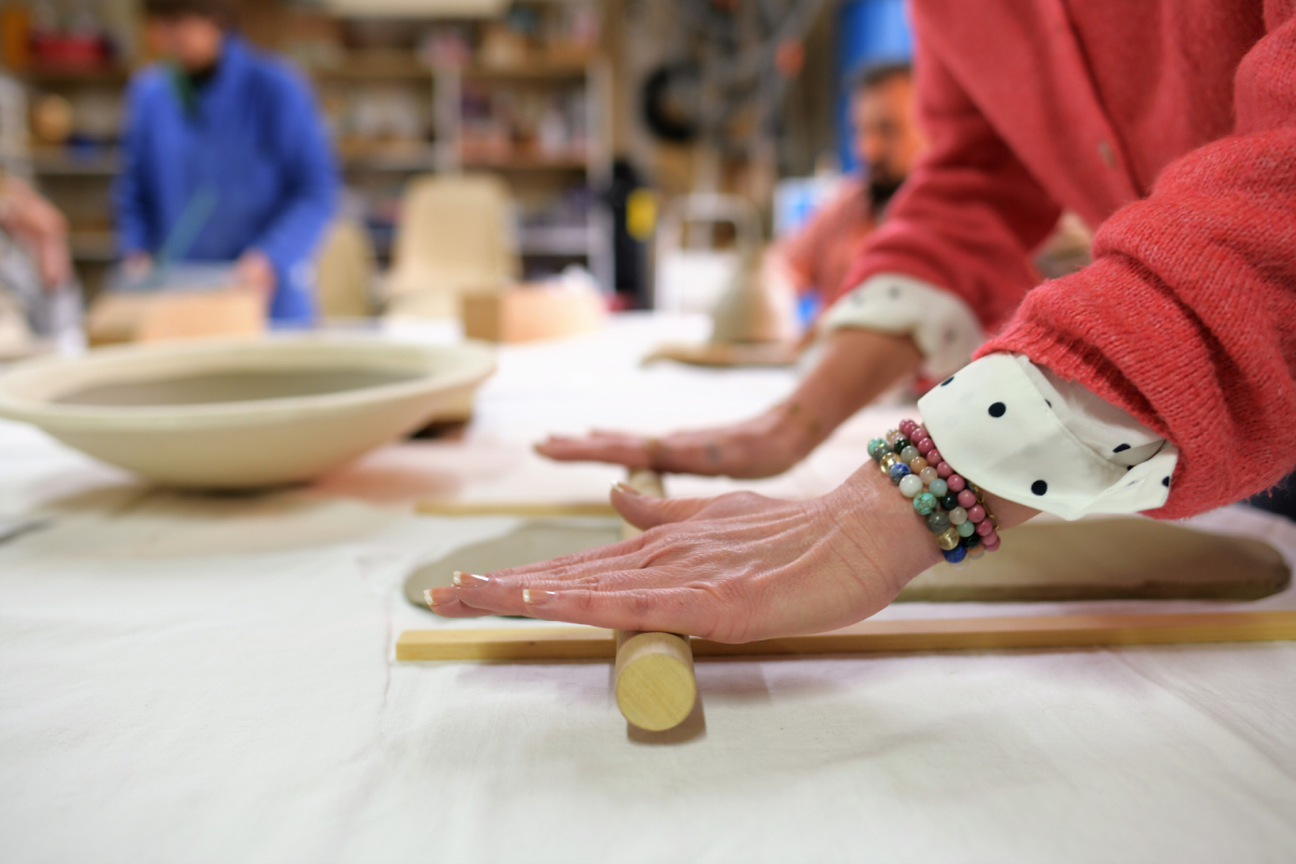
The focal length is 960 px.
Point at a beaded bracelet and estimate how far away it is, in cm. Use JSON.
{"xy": [937, 493], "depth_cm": 34.6}
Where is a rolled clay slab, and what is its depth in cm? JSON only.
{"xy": [989, 576], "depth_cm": 41.7}
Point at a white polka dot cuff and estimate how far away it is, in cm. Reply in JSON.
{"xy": [1044, 440], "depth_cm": 33.3}
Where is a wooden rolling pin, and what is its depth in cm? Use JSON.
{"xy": [652, 656], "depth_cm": 30.7}
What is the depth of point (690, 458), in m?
0.537
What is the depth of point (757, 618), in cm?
33.5
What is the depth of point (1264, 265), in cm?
30.7
